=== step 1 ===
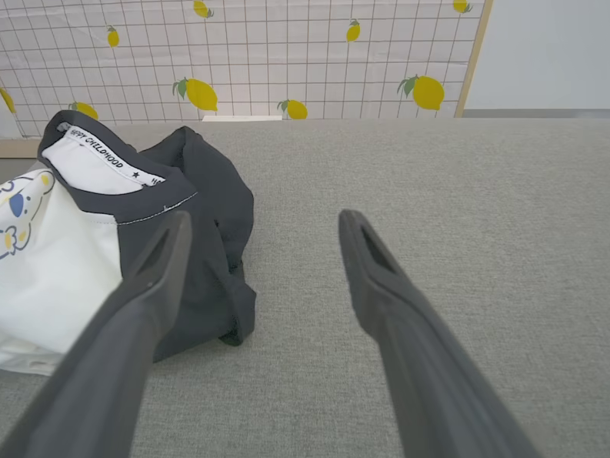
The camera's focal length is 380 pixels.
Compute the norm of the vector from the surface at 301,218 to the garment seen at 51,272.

19.0 centimeters

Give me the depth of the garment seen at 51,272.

19.7 centimeters

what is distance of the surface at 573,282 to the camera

28.6 centimeters

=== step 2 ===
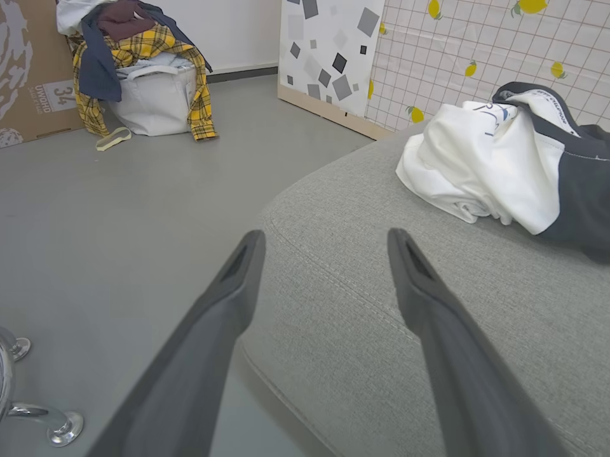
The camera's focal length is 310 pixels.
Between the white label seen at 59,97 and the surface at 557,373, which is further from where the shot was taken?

the white label seen at 59,97

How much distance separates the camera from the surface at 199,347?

6.8 centimeters

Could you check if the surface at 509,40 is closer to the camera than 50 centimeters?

no

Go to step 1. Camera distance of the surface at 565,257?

30.4 centimeters

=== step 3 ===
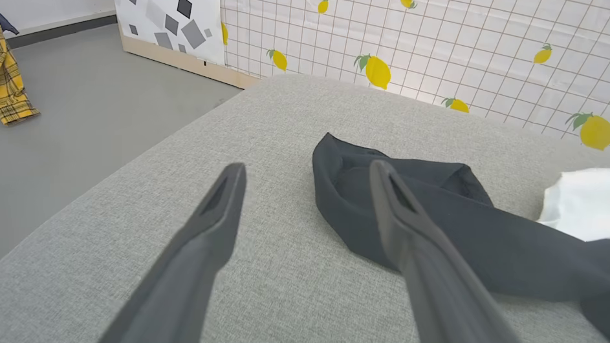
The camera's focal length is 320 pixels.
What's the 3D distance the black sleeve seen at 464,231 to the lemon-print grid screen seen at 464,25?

74.4 centimeters

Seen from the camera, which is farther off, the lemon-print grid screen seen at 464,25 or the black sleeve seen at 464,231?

the lemon-print grid screen

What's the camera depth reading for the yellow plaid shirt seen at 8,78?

84.0 centimeters

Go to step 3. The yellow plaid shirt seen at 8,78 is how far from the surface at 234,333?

110.8 centimeters

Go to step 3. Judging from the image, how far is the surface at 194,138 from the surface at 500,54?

79.9 centimeters

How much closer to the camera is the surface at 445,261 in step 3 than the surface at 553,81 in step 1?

106.5 centimeters

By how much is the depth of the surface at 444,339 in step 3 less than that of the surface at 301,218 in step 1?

26.0 centimeters

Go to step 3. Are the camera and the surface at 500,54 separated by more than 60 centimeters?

yes

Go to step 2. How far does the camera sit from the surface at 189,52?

107.6 centimeters

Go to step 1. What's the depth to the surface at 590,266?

29.8 centimeters

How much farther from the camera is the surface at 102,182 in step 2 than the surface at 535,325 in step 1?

69.2 centimeters

